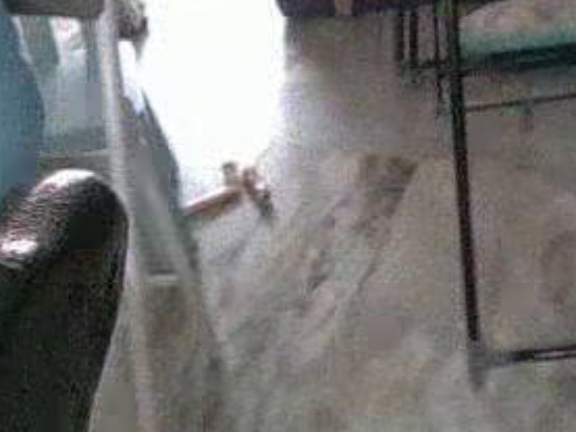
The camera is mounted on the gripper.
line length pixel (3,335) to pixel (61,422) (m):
0.016
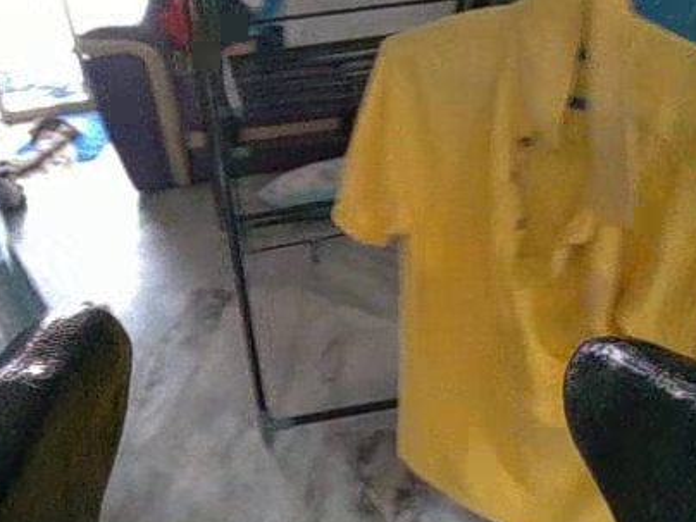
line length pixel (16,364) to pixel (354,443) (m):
1.132
